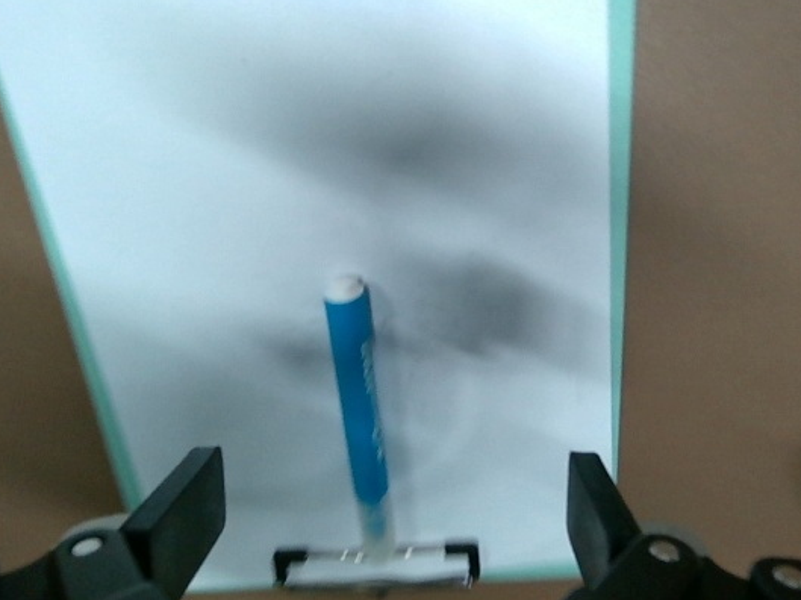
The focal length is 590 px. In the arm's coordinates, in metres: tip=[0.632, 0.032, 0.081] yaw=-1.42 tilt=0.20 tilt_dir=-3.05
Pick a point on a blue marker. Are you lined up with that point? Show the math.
Blue marker: at (358, 402)
Spot straight below the gripper: (412, 341)
Offset right in the image ≈ -0.021 m
Offset up in the image ≈ -0.019 m
Image right, in the arm's axes = (cos(yaw), sin(yaw)) = (cos(-1.42), sin(-1.42)) = (0.150, -0.989)
Image up, in the arm's axes = (-sin(yaw), cos(yaw)) = (0.989, 0.150)
Move = offset right × image right + offset up × image up = -0.021 × (0.150, -0.989) + (-0.019) × (0.989, 0.150) = (-0.022, 0.018) m
New position = tip + move = (0.632, 0.032) + (-0.022, 0.018) = (0.610, 0.050) m
Length of the move = √((-0.022)² + 0.018²) = 0.028 m
Lined up (within 0.02 m)? 0.028 ≥ 0.02, so no
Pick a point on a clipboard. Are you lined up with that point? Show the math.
Clipboard: at (451, 68)
Spot straight below the gripper: (412, 341)
Offset right in the image ≈ 0.017 m
Offset up in the image ≈ 0.105 m
Image right, in the arm's axes = (cos(yaw), sin(yaw)) = (cos(-1.42), sin(-1.42)) = (0.150, -0.989)
Image up, in the arm's axes = (-sin(yaw), cos(yaw)) = (0.989, 0.150)
Move = offset right × image right + offset up × image up = 0.017 × (0.150, -0.989) + 0.105 × (0.989, 0.150) = (0.106, -0.001) m
New position = tip + move = (0.632, 0.032) + (0.106, -0.001) = (0.738, 0.031) m
Length of the move = √(0.106² + (-0.001)²) = 0.106 m
Lined up (within 0.02 m)? 0.106 ≥ 0.02, so no
